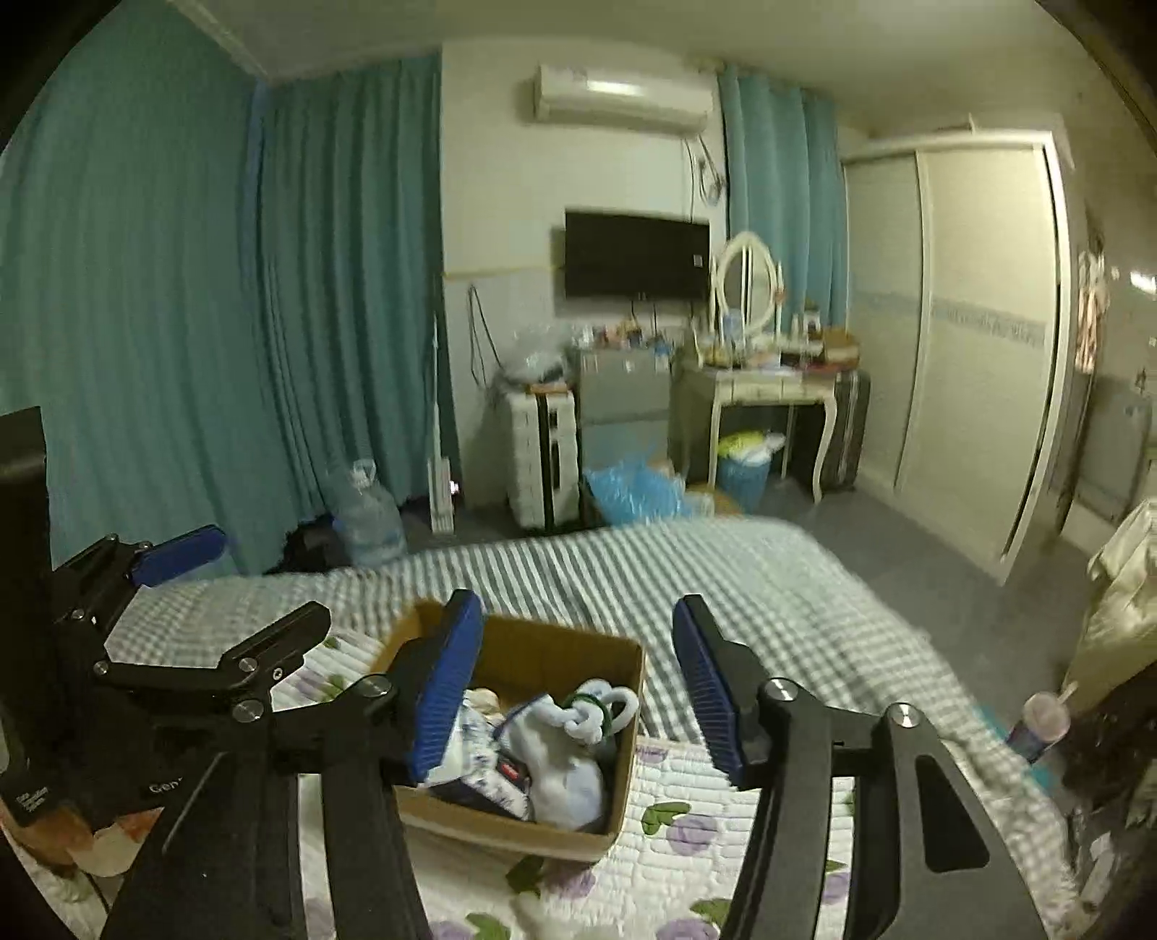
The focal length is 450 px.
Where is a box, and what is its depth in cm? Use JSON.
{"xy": [524, 657], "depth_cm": 39.9}
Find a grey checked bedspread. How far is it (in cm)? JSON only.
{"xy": [773, 588], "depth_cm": 55.1}
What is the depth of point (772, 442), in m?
2.12
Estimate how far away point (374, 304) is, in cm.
177.4
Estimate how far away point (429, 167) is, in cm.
157.1
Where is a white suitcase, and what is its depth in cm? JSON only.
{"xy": [544, 439], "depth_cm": 177.1}
